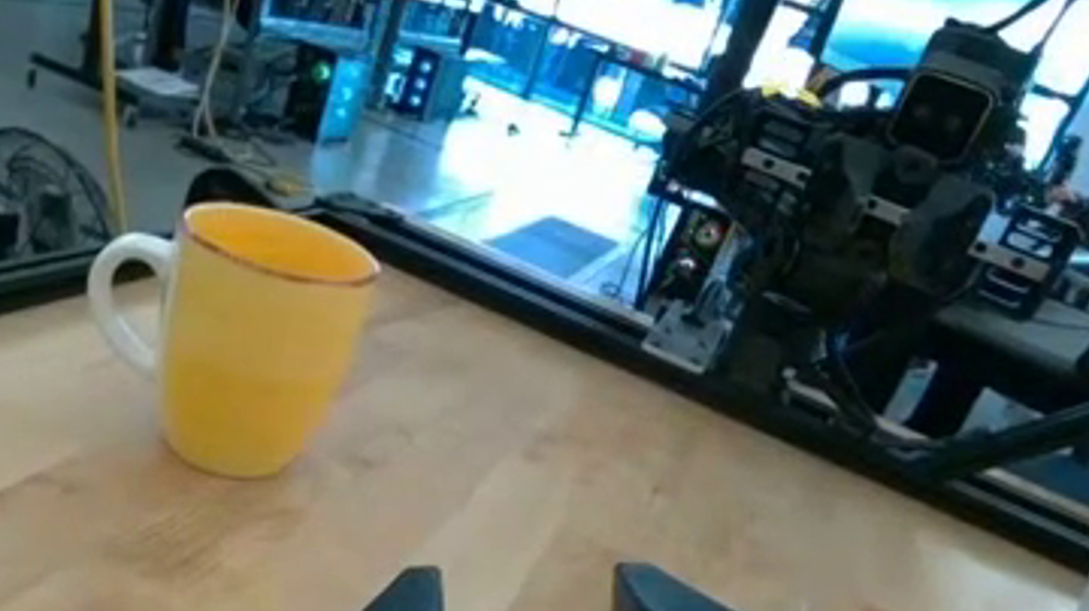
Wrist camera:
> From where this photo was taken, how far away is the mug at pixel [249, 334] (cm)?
About 39.5 centimeters.
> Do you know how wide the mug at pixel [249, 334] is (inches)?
About 4.7 inches.
